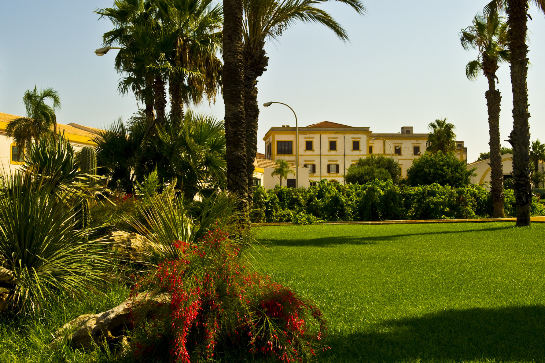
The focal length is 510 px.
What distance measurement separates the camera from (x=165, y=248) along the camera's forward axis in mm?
6483

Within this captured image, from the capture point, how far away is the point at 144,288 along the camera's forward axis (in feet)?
15.9

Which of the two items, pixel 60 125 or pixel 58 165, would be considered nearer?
pixel 58 165

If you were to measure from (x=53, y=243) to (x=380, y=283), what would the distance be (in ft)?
15.5

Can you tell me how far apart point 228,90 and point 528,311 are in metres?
7.67

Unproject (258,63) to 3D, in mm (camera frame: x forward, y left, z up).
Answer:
(15597, 422, 3600)

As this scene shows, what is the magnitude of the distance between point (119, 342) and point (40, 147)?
437cm

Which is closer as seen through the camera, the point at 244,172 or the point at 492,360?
the point at 492,360

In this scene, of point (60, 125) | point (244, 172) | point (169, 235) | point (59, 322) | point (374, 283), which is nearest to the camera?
point (59, 322)

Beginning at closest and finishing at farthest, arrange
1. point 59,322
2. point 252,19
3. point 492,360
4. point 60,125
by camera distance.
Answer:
point 492,360
point 59,322
point 252,19
point 60,125

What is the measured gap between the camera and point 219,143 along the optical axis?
13271 mm

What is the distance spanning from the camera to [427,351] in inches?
186

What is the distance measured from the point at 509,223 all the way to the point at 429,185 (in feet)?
19.1

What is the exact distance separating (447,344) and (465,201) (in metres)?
20.3

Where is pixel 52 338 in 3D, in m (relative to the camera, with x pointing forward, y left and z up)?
(4.98, 2.15, -1.53)

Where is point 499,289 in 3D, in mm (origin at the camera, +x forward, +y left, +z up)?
(7417, -3216, -1527)

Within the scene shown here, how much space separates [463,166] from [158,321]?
122 feet

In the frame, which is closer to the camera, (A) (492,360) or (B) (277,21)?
(A) (492,360)

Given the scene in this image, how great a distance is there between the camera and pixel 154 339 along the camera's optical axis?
4.43m

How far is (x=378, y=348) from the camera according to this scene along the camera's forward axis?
15.9 ft

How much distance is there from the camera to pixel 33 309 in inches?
211

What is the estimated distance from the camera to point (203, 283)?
4450 mm

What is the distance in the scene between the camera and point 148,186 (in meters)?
7.65
